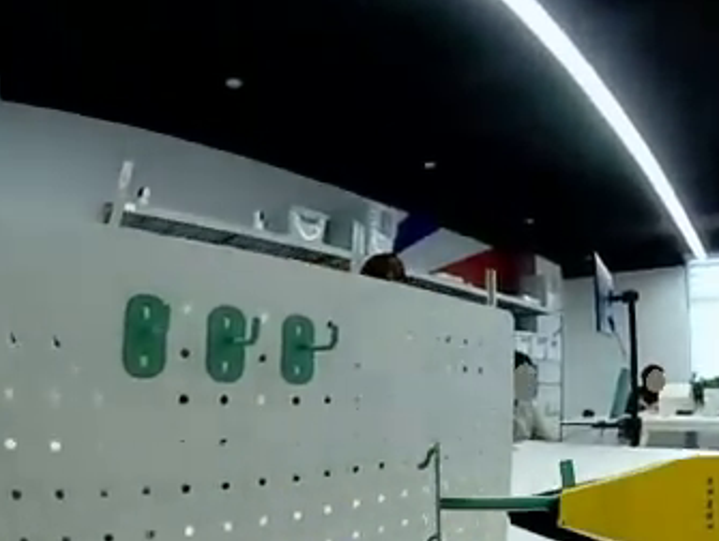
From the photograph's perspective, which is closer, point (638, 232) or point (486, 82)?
point (486, 82)

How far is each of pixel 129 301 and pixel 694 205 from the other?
484.5cm

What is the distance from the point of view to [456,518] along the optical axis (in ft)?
1.197

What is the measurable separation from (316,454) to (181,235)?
7.850 feet

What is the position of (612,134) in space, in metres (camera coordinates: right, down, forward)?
(1.788, -1.079, 2.867)

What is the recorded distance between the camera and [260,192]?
321.8 centimetres

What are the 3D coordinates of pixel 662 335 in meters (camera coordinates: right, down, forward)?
(3.724, 0.696, 4.691)

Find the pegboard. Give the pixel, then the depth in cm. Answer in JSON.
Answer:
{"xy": [61, 533], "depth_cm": 17.1}

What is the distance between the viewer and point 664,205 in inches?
136.72

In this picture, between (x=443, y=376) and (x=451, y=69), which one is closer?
(x=443, y=376)

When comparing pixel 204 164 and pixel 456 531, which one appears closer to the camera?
pixel 456 531

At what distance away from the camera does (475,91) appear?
2.646 m

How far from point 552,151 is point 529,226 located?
4.406 feet

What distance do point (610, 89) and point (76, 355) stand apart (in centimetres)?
281.6

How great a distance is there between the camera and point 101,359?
21.0 cm

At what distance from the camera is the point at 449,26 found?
2149mm

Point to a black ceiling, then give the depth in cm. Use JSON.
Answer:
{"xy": [275, 18], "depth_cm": 208.7}

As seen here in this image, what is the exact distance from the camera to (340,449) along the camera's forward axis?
29.8 cm

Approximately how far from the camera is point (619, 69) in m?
2.285
